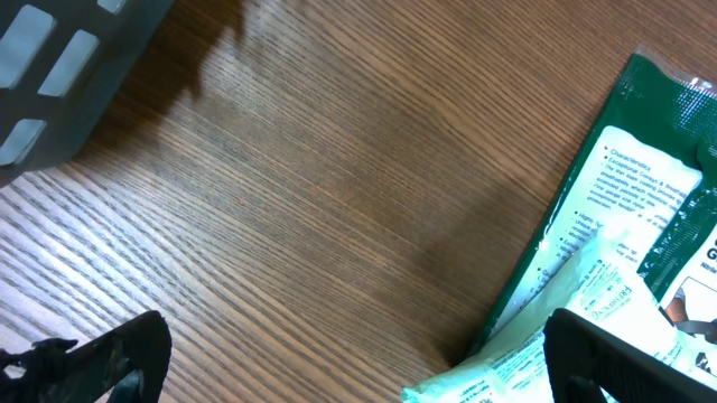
What's the depth to the surface at (441,106)?
[1] 823mm
[2] 182mm
[3] 1748mm
[4] 387mm
=> 2
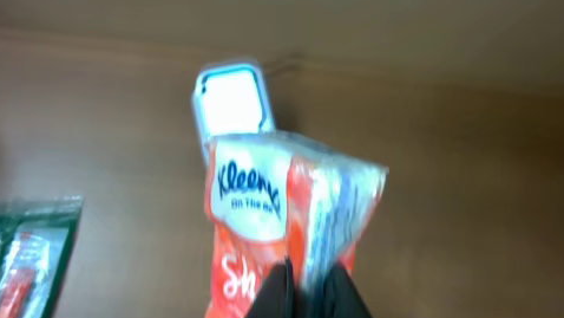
What's the depth to the surface at (240,215)?
[1] 103mm
[2] 222mm
=> 1
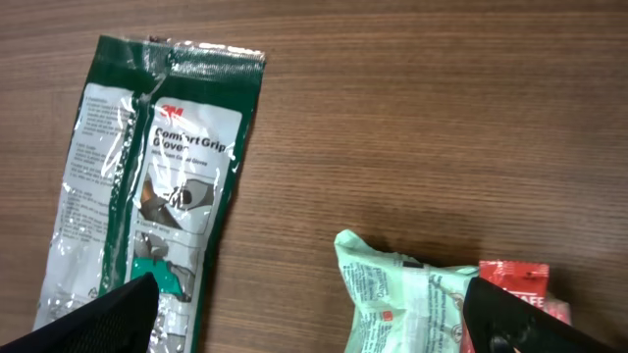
What's the depth to the surface at (223,325)?
[1] 117mm
[2] 61mm
[3] 32mm
[4] 225mm
=> 4
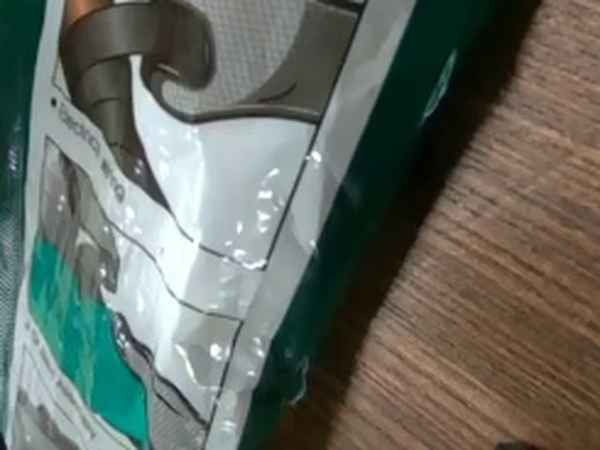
What's the depth to the surface at (35,162)?
[1] 69mm
[2] 126mm
[3] 38mm
[4] 21mm
=> 2
